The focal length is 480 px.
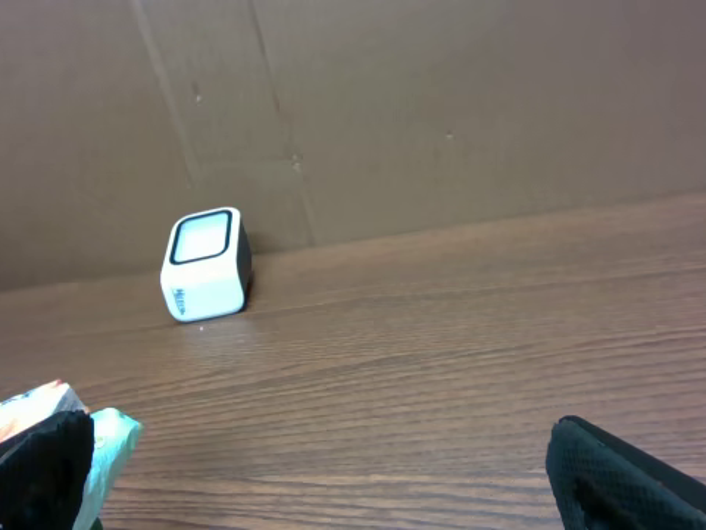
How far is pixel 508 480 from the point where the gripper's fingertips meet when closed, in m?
0.232

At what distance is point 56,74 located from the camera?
59.2cm

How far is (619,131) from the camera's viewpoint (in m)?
0.544

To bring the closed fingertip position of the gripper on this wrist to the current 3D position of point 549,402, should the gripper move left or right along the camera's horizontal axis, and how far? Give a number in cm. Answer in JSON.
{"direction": "right", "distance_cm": 13.9}

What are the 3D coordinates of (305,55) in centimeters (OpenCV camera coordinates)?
(-5.6, -24.2, 54.5)

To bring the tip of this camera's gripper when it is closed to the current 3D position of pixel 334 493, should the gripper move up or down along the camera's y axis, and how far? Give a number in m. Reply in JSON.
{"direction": "down", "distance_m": 0.109}

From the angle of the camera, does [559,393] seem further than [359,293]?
No

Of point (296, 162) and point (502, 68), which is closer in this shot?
point (502, 68)

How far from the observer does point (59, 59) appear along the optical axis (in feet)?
1.909

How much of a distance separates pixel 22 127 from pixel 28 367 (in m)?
0.344

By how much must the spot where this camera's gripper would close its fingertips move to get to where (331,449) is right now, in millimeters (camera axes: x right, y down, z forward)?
(-9, 93, 235)

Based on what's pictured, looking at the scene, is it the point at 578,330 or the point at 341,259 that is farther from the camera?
the point at 341,259

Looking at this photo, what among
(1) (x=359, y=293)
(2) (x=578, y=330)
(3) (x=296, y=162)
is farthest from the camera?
(3) (x=296, y=162)

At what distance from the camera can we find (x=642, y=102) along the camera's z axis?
527 millimetres

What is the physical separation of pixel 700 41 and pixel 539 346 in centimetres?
36.9

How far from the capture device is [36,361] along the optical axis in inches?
20.76

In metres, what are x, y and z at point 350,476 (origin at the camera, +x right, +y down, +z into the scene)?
(-0.002, 0.136, 0.307)

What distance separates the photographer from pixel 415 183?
0.600 meters

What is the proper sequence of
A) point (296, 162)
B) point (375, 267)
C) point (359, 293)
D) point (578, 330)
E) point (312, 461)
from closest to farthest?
1. point (312, 461)
2. point (578, 330)
3. point (359, 293)
4. point (375, 267)
5. point (296, 162)

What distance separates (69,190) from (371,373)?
54.9 cm

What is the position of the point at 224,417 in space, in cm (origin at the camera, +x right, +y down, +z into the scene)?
(-10.5, 12.3, 38.0)

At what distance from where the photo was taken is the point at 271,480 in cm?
31.7

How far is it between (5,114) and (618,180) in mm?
801

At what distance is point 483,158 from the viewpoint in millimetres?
575

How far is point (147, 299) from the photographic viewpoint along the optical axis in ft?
2.012

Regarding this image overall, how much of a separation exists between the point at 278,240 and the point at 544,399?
1.387ft

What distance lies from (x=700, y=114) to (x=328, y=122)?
40.2 centimetres
